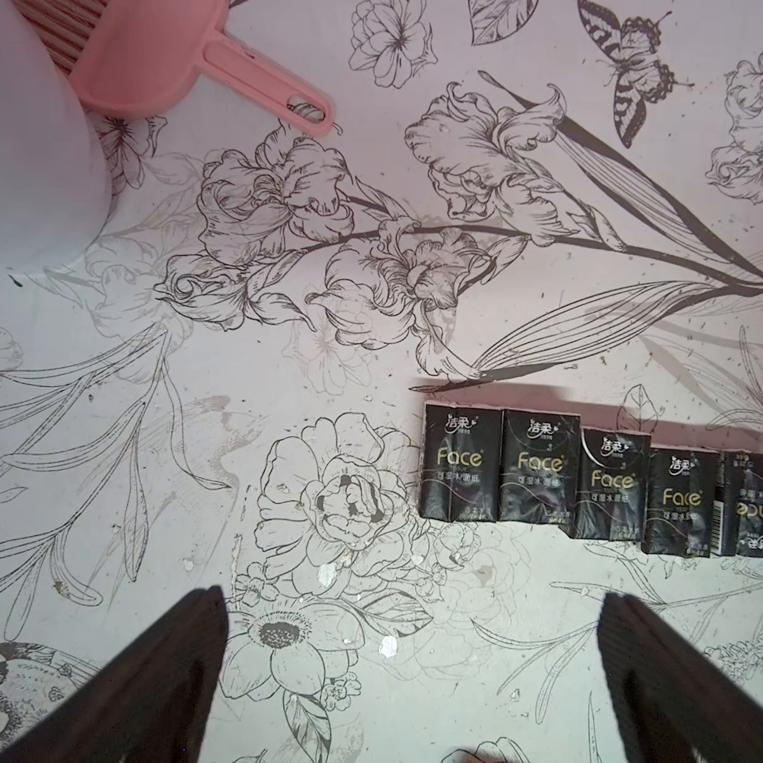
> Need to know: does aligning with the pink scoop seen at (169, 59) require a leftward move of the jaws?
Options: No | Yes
Yes
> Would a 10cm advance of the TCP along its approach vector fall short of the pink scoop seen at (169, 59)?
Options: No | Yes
Yes
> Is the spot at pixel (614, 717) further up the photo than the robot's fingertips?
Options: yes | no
no
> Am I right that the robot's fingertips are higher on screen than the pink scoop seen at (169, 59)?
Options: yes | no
no
